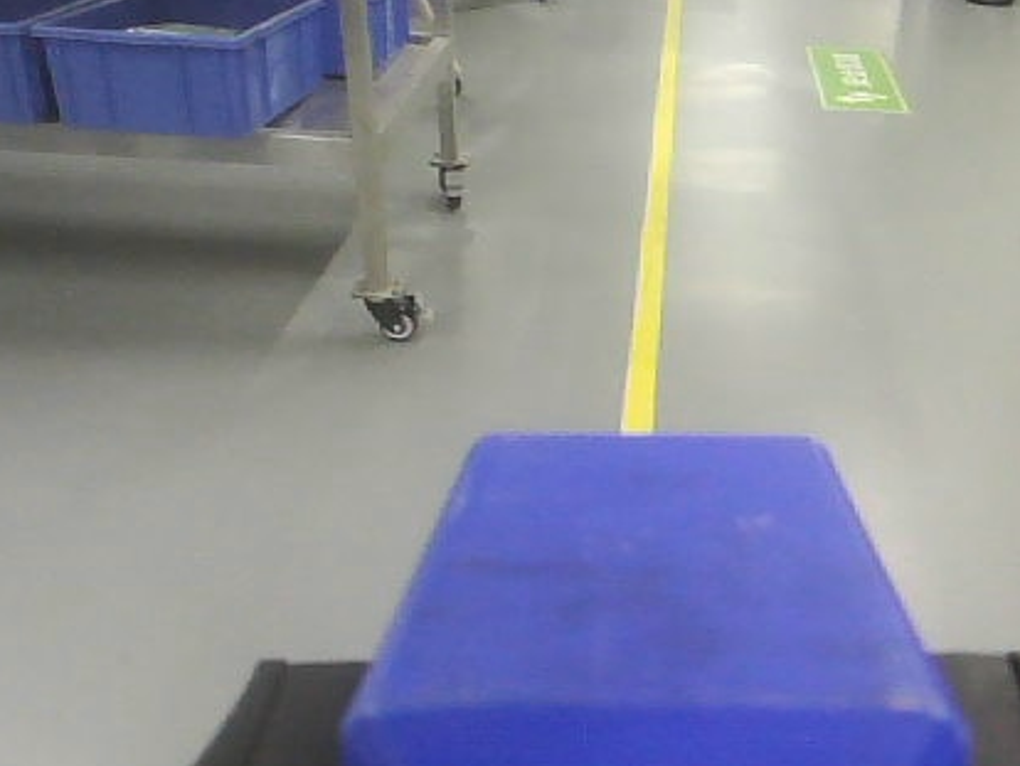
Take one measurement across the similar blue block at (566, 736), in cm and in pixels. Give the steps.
Actual span ≈ 4.1 cm
Opposite edges: (343, 736), (967, 736)
Span in pixels = 967 − 343 = 624 px
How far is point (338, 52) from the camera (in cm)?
238.9
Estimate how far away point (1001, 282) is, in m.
2.594
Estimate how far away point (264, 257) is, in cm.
258.8
